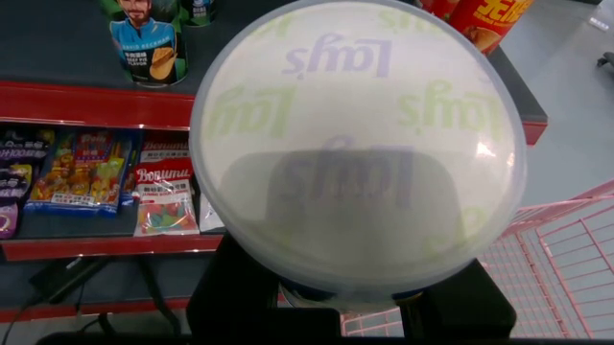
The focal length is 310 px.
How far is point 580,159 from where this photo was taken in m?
1.815

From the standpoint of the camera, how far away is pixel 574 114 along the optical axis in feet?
6.598

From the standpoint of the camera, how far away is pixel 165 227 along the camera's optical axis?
25.72 inches

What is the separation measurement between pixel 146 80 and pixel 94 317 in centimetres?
90.9

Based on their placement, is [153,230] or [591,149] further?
[591,149]

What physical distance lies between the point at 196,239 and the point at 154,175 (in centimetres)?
16.1

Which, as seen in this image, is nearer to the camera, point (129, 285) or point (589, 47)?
point (129, 285)

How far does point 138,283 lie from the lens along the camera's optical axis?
0.944m

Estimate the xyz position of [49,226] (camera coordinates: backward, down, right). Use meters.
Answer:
(-0.618, 0.099, -0.501)

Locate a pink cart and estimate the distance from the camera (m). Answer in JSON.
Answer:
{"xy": [566, 259], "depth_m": 1.360}

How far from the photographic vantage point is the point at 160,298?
0.932m

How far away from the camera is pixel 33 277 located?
0.868 metres

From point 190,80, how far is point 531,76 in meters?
2.511

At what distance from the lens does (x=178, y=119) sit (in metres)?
0.341

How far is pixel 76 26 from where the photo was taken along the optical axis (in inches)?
13.99

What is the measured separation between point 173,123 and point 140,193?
0.389 m

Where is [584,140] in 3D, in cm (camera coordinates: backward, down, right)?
(-190.4, -21.4, 166.1)

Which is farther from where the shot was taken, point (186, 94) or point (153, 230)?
point (153, 230)
